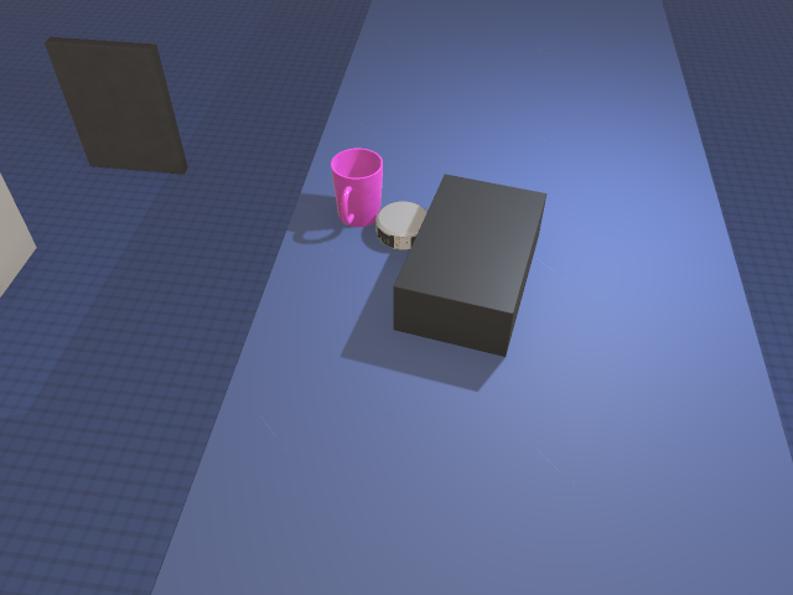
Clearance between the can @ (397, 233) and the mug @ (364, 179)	1cm
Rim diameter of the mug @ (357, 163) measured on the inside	8cm
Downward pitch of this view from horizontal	46 deg
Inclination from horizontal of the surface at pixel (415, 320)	90 deg
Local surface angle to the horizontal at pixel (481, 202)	0 deg
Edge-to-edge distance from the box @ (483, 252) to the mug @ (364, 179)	9cm
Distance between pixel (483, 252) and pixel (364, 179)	23cm
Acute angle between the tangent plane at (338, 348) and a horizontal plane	0 deg
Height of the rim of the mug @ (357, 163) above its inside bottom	9cm
